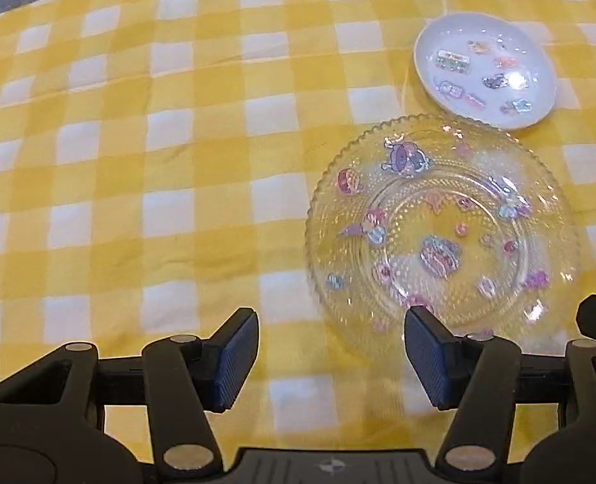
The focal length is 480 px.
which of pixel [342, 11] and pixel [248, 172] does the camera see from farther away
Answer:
pixel [342, 11]
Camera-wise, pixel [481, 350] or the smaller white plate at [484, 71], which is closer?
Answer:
pixel [481, 350]
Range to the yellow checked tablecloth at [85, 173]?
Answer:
roughly 269 millimetres
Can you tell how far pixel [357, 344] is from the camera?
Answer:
roughly 231 millimetres
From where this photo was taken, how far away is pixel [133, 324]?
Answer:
roughly 239 millimetres
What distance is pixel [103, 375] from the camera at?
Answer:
roughly 95 millimetres
